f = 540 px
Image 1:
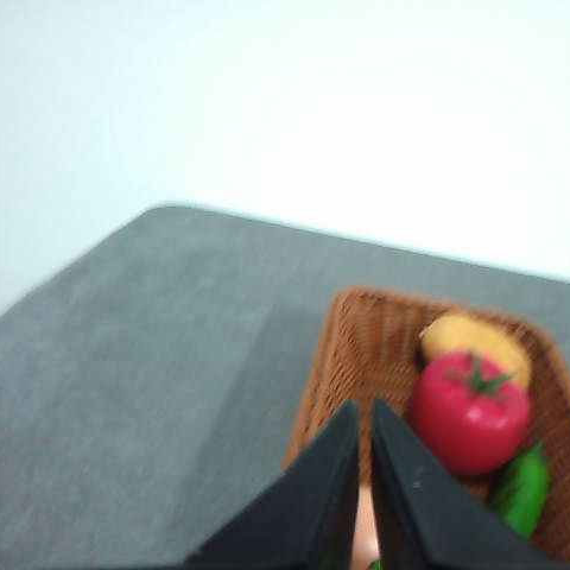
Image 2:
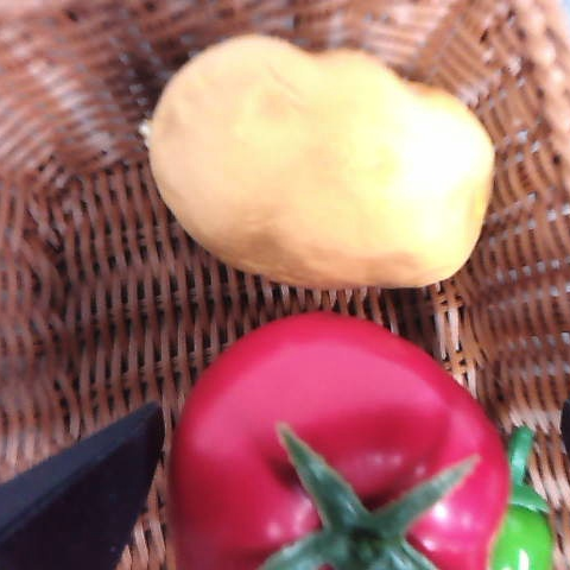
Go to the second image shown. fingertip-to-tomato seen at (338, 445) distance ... 15 millimetres
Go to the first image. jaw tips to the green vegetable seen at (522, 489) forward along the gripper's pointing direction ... 166 millimetres
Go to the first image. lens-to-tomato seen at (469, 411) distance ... 352 millimetres
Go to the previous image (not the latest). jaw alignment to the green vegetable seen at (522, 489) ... 96 millimetres right, then 166 millimetres down
